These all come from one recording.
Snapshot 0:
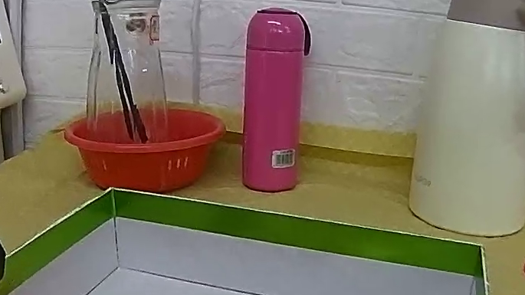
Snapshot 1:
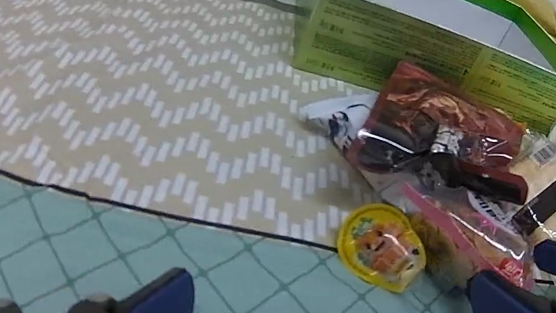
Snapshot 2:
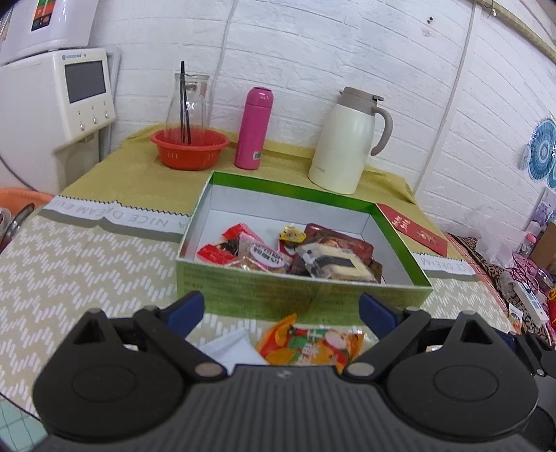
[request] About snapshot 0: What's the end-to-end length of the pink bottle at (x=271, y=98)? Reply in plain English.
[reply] The estimate for the length of the pink bottle at (x=271, y=98) is 204 mm.
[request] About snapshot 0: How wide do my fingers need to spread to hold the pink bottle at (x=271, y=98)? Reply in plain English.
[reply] The real-world width of the pink bottle at (x=271, y=98) is close to 63 mm.
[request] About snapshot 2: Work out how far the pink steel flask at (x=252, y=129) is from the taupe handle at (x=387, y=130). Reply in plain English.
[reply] Measured point to point, the pink steel flask at (x=252, y=129) and the taupe handle at (x=387, y=130) are 307 mm apart.
